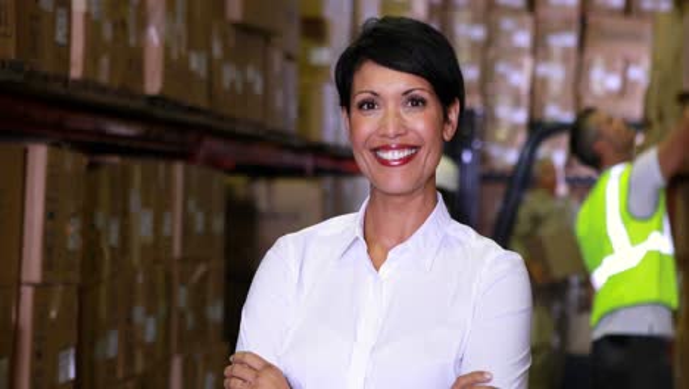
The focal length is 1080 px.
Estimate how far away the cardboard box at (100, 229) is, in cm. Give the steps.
Edge pixels: (104, 157), (99, 282)
Physical size: about 39.3 cm
Size in pixels = sqrt((104 - 99)^2 + (282 - 157)^2) = 125 px
Depth = focal length * physical size / size in pixels = 1080 * 39.3 / 125 = 339.6 cm
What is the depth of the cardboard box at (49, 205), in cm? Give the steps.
Edge pixels: (57, 148), (48, 283)
Physical size: about 36.8 cm
Size in pixels = sqrt((57 - 48)^2 + (283 - 148)^2) = 135 px
Depth = focal length * physical size / size in pixels = 1080 * 36.8 / 135 = 294.4 cm
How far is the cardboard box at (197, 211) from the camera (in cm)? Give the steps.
Edge pixels: (197, 165), (197, 258)
Physical size: about 35.9 cm
Size in pixels = 258 - 165 = 93 px
Depth = focal length * physical size / size in pixels = 1080 * 35.9 / 93 = 416.9 cm
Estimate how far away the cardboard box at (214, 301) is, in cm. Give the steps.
Edge pixels: (214, 260), (214, 342)
Physical size: about 34.3 cm
Size in pixels = 342 - 260 = 82 px
Depth = focal length * physical size / size in pixels = 1080 * 34.3 / 82 = 451.8 cm
